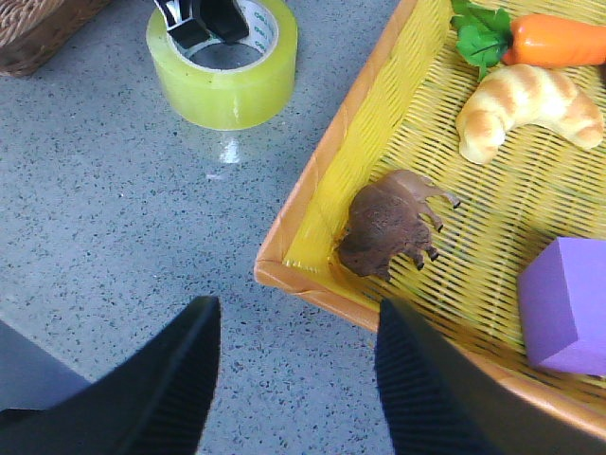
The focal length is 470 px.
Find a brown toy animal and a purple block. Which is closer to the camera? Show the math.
Brown toy animal: at (388, 227), depth ≈ 28.8 cm
Purple block: at (562, 284), depth ≈ 25.5 cm
Depths: 25.5 < 28.8
Answer: purple block
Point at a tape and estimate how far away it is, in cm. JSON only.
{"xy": [239, 99], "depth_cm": 33.7}
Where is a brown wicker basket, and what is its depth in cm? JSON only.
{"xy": [36, 27], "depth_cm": 35.2}
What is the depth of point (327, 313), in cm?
30.6
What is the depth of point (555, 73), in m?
0.353
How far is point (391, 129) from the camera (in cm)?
35.0
